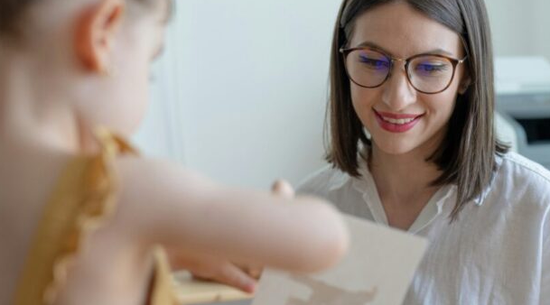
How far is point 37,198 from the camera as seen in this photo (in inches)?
26.9

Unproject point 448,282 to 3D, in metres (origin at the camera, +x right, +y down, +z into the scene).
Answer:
(0.27, 0.21, 1.46)

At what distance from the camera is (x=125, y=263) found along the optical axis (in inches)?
27.7

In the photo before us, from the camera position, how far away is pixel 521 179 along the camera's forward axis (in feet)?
4.90

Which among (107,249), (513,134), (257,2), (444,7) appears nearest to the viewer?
(107,249)

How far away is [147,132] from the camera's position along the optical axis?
2672 mm

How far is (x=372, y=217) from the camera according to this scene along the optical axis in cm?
157

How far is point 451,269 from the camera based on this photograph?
1468 millimetres

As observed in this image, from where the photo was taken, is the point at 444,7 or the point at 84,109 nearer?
the point at 84,109

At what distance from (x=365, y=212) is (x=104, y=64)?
0.95m

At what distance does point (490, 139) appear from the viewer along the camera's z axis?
1.49 meters

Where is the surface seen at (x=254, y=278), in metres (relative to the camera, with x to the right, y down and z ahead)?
(-0.02, 0.15, 1.09)

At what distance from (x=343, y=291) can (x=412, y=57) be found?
17.9 inches

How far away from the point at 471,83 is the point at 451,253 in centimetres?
27

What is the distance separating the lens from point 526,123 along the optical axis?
2.63 metres

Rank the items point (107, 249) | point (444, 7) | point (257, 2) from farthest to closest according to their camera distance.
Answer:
point (257, 2), point (444, 7), point (107, 249)

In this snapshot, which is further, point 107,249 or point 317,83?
point 317,83

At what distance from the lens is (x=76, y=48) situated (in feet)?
2.27

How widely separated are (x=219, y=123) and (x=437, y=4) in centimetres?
142

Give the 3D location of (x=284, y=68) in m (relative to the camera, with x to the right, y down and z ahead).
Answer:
(0.03, -0.26, 2.82)

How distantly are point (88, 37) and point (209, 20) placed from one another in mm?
2064

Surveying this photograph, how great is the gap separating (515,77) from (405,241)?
1.74 meters
